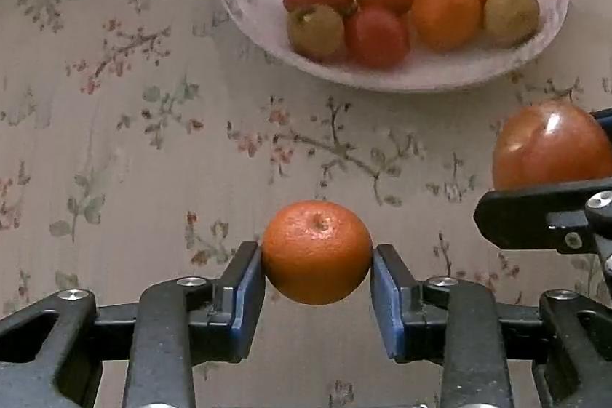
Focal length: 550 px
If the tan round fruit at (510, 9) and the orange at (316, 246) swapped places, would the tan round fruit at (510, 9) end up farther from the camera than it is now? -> no
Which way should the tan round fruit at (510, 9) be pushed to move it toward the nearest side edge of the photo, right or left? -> right
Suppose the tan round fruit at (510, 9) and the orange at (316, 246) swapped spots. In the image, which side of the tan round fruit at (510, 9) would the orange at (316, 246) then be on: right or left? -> right
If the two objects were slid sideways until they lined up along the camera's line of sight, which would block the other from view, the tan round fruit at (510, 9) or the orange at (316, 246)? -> the orange
